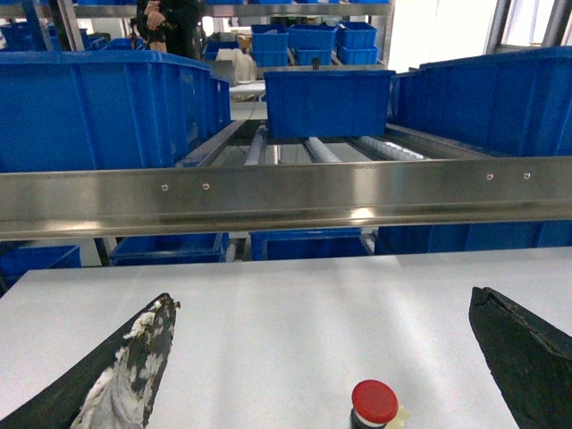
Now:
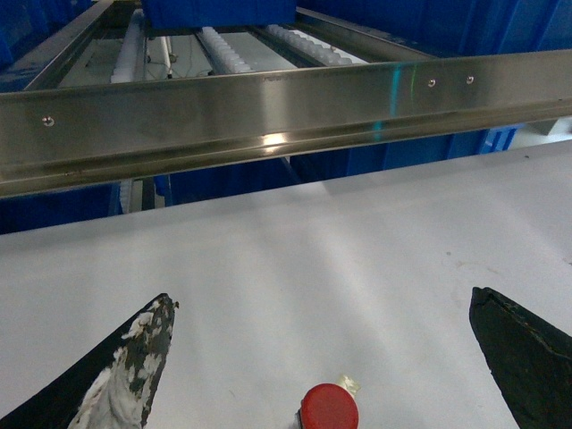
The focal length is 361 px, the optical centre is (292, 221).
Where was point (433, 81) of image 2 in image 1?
[490, 175]
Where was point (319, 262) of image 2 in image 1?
[385, 315]
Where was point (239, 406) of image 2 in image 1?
[305, 407]
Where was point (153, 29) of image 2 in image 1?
[272, 138]
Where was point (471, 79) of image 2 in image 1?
[528, 175]
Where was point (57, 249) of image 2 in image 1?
[186, 280]
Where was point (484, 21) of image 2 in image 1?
[538, 131]
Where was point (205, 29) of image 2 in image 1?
[311, 138]
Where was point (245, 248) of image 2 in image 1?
[324, 296]
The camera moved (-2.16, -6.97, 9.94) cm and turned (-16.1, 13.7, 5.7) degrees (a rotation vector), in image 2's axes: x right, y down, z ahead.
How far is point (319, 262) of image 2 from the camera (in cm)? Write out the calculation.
In image 1: (385, 315)
Lens distortion: small
With the camera's turn undone = (385, 315) rotated by (16.1, -13.7, -5.7) degrees = (298, 205)
Shift in y = 205 - 262 = -57 px
Pixels from centre = 205 - 221 = -16 px
Depth = (focal length × move down - pixels from centre × move ahead) / shift = (361 × (-6.97) - (-16) × 9.94) / (-57) = (-2516.17 - (-159.04)) / (-57) = -2357.13 / (-57) = 41.4 cm
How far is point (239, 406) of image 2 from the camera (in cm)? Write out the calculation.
In image 1: (305, 407)
Lens distortion: small
With the camera's turn undone = (305, 407) rotated by (16.1, -13.7, -5.7) degrees = (232, 296)
Shift in y = 296 - 406 = -110 px
Pixels from centre = 296 - 221 = 75 px
Depth = (focal length × move down - pixels from centre × move ahead) / shift = (361 × (-6.97) - 75 × 9.94) / (-110) = (-2516.17 - 745.5) / (-110) = -3261.67 / (-110) = 29.7 cm
